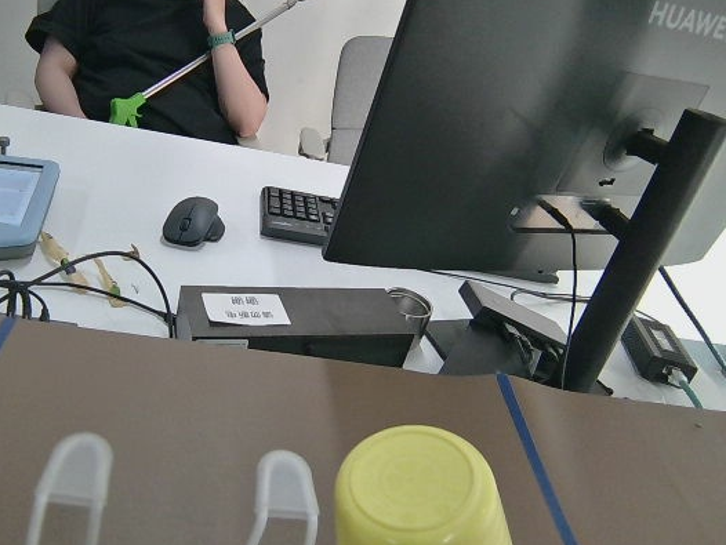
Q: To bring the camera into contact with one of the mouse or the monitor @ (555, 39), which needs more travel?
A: The mouse
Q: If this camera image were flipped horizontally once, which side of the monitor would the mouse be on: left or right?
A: Right
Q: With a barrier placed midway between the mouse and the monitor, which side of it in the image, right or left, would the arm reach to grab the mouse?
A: Left
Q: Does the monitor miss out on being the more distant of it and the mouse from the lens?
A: Yes
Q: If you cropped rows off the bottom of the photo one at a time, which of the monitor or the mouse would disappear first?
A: The mouse
